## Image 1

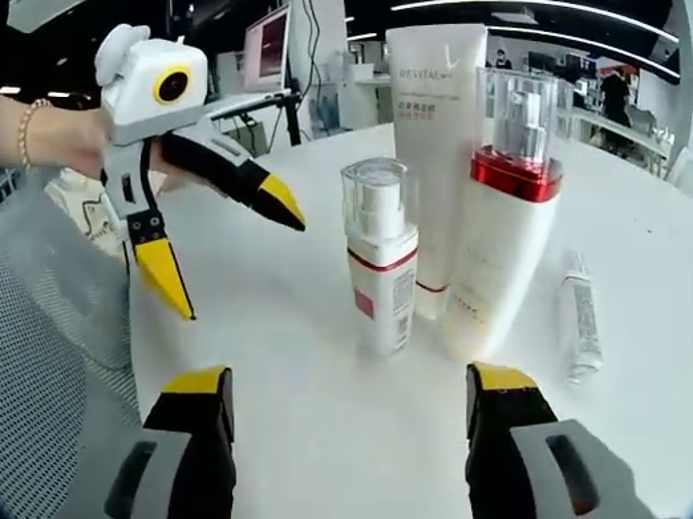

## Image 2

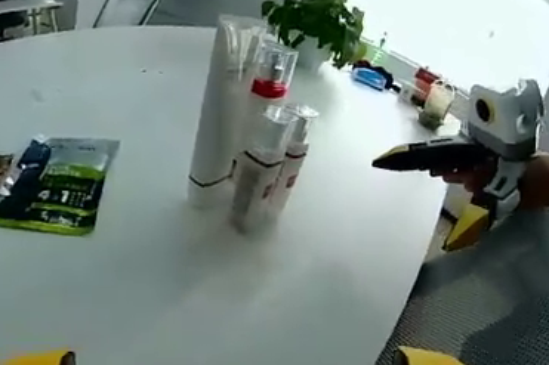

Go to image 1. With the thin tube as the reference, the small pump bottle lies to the left in the picture.
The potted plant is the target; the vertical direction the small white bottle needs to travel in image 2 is up.
